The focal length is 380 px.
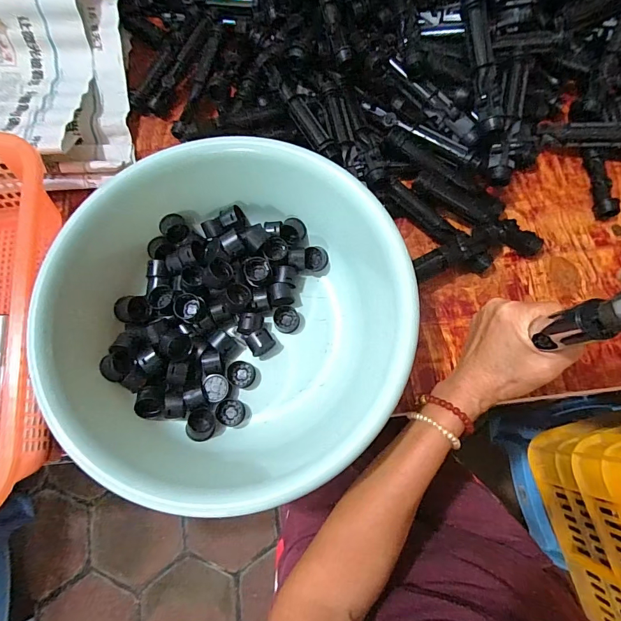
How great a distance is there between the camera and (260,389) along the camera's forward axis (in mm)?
376

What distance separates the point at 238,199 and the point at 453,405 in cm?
28.2

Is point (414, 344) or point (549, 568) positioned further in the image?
point (549, 568)

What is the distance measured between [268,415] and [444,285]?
225mm

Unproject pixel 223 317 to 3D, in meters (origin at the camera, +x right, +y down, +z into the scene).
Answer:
(-0.085, 0.007, 0.372)

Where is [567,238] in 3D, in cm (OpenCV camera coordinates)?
(27.9, -7.8, 41.5)

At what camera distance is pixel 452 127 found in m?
0.403

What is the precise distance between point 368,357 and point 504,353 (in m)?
0.112

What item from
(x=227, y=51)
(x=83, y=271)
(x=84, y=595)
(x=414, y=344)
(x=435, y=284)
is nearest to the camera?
(x=414, y=344)

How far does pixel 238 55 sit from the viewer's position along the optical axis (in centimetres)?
44.9

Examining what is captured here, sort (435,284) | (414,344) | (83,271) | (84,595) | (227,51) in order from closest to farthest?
(414,344) → (83,271) → (435,284) → (227,51) → (84,595)

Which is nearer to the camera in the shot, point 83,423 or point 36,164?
point 83,423

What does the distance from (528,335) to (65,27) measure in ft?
1.902

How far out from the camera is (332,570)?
0.284 m

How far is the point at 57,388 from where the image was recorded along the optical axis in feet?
0.985

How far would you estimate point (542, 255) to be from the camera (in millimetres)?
410

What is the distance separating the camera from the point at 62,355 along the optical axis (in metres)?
0.314

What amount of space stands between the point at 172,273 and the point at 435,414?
0.276 metres

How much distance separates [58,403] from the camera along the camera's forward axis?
29.4 cm

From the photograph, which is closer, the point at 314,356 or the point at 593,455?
the point at 314,356

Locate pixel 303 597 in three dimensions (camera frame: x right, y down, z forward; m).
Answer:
(-0.005, 0.206, 0.274)

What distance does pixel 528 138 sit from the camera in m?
0.436

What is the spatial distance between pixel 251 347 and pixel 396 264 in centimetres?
15.9
